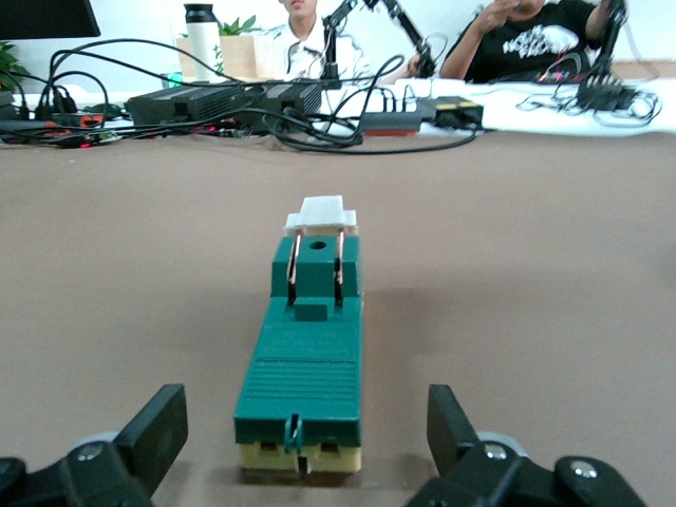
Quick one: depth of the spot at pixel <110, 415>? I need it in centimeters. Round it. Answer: 17cm
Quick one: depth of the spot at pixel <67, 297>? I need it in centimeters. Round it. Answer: 26cm
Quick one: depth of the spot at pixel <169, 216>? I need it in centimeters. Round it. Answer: 37cm
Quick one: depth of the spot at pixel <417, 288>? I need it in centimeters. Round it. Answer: 25cm
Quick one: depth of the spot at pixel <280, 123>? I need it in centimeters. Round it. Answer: 61cm
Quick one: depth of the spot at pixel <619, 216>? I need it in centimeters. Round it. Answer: 33cm
